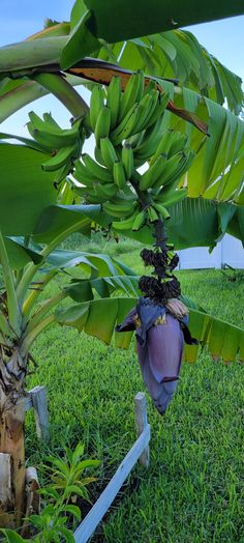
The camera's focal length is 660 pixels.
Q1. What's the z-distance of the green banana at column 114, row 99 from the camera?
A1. About 171.2 cm.

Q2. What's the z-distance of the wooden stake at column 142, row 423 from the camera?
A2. About 355.8 cm.

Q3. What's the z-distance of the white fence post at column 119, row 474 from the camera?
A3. About 314.2 cm.

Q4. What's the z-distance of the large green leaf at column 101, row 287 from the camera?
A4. About 326.8 cm.

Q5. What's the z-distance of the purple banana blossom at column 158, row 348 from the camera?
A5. About 160.5 cm.

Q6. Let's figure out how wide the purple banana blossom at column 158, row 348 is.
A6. About 14.1 cm.

